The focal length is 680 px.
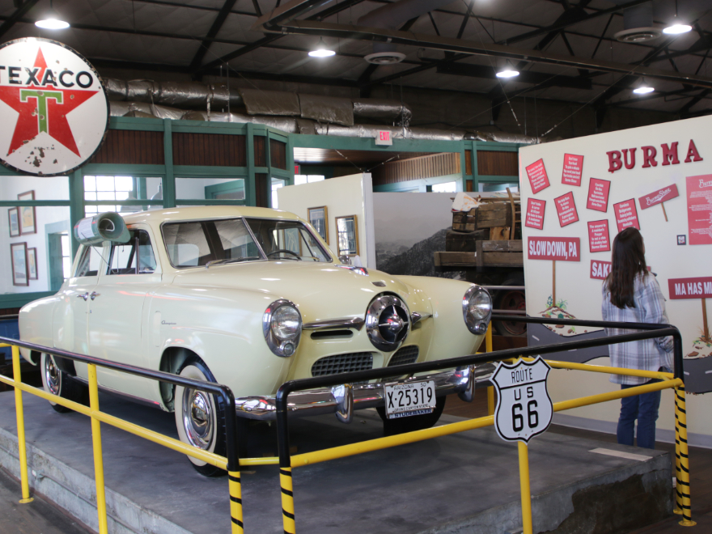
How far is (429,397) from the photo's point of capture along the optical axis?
336cm

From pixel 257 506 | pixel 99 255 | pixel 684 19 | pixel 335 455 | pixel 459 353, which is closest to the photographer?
pixel 335 455

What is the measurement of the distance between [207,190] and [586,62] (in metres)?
8.99

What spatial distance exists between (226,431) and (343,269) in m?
2.13

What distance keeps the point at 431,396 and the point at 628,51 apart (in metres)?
18.0

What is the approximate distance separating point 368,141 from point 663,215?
10349mm

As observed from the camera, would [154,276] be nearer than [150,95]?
Yes

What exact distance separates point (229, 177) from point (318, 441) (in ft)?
24.8

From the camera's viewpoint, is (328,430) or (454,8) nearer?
(328,430)

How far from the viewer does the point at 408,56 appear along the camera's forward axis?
1767cm

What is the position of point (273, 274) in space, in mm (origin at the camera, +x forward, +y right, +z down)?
(4342, -528, 49)

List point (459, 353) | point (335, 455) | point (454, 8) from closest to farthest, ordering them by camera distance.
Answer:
point (335, 455)
point (459, 353)
point (454, 8)

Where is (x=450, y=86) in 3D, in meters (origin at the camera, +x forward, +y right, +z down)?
(20.08, 2.78, -5.34)

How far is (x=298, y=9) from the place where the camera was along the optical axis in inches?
416

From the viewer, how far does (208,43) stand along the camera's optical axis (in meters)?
15.5

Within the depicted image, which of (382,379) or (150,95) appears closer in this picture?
(382,379)

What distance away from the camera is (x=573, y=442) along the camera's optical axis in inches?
178

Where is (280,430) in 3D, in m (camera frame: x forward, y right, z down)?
(2.59, -0.29, 0.62)

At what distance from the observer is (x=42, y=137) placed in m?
9.62

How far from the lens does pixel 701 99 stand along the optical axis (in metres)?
23.5

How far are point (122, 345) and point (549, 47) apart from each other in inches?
638

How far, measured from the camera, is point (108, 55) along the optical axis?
15138 millimetres

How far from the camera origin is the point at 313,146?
14503 mm
